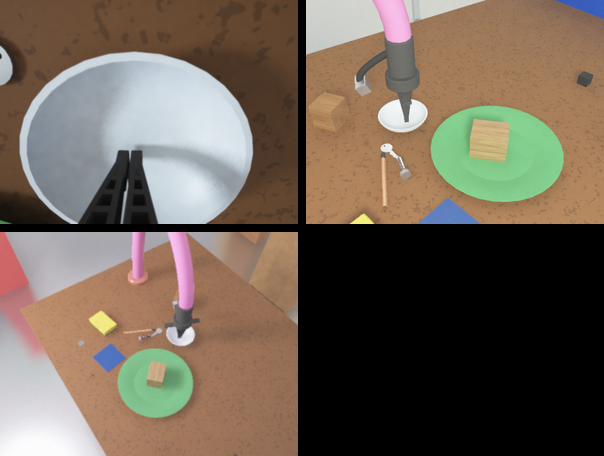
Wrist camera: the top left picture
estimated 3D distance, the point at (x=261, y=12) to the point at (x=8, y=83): 128 mm
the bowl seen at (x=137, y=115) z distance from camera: 108 mm
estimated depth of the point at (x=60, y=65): 100 mm
